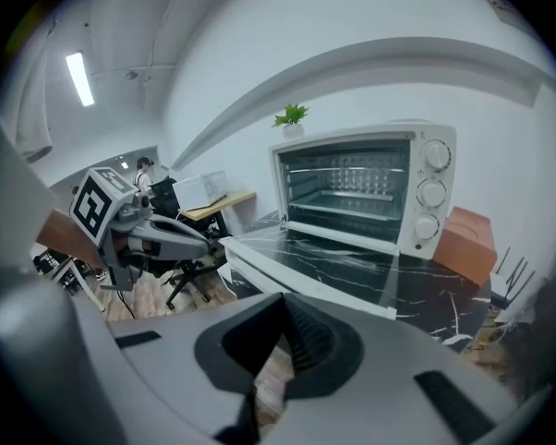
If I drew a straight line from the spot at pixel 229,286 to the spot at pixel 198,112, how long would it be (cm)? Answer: about 184.9 cm
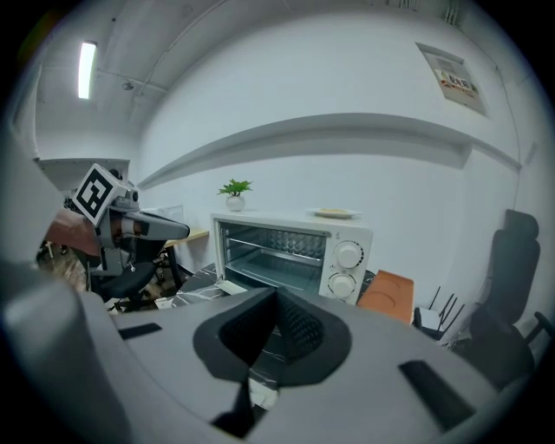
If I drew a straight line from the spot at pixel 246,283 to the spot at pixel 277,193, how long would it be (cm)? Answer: about 61.5 cm
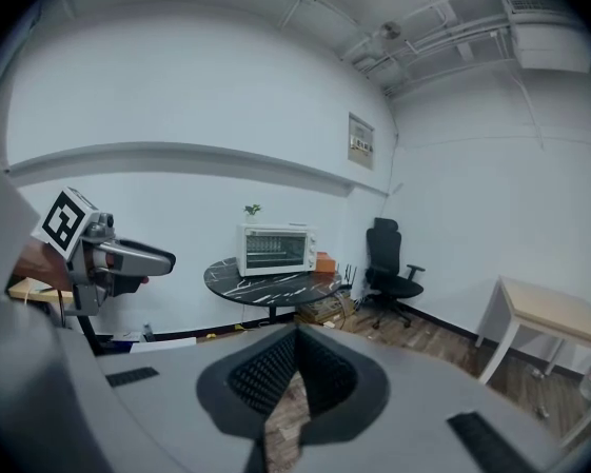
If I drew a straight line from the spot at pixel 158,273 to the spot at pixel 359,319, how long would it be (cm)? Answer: about 184.8 cm
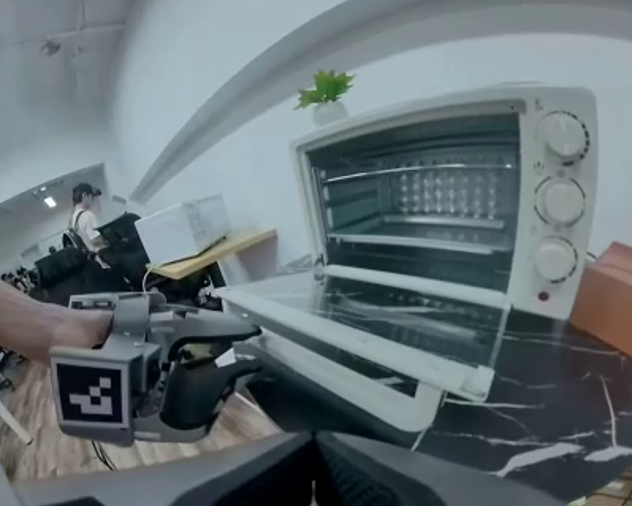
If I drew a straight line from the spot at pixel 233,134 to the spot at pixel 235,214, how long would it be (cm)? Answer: about 50.9 cm
